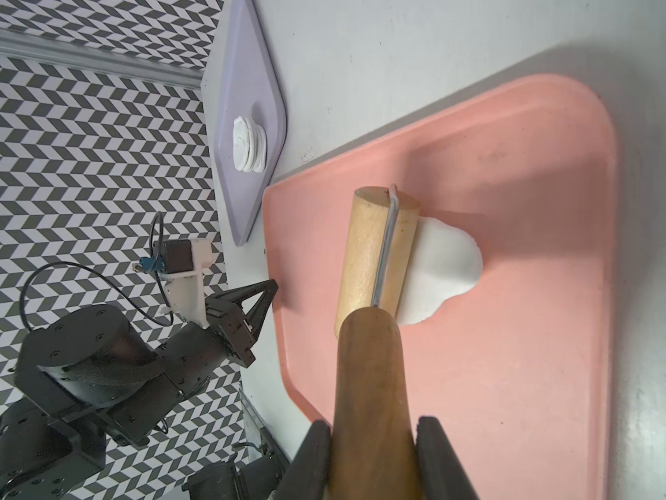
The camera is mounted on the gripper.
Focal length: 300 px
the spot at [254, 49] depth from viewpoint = 40 cm
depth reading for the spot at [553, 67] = 12 cm
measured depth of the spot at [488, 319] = 16 cm
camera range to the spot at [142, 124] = 70 cm
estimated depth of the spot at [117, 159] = 68 cm
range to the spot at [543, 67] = 12 cm
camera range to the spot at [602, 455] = 12 cm
